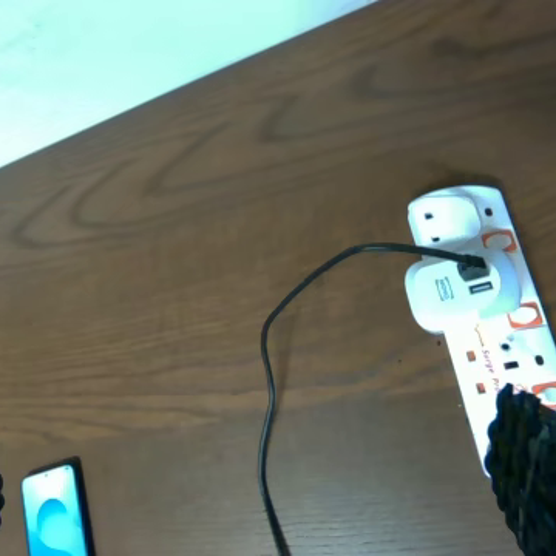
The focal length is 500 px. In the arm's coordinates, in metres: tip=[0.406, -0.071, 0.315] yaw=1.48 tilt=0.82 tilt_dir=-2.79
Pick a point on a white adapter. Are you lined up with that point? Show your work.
White adapter: at (445, 289)
Going straight down, the gripper lands at: (405, 436)
Offset right in the picture: about 0.040 m
Offset up in the picture: about 0.094 m
Picture right, in the arm's axes = (cos(yaw), sin(yaw)) = (cos(1.48), sin(1.48)) = (0.091, 0.996)
Picture up, in the arm's axes = (-sin(yaw), cos(yaw)) = (-0.996, 0.091)
Move = offset right * picture right + offset up * picture up = 0.040 * (0.091, 0.996) + 0.094 * (-0.996, 0.091) = (-0.090, 0.048) m
Goal = tip + move = (0.406, -0.071) + (-0.090, 0.048) = (0.316, -0.023) m
Length of the move = sqrt((-0.090)^2 + 0.048^2) = 0.102 m
Lined up (within 0.02 m)? 0.102 >= 0.02, so no
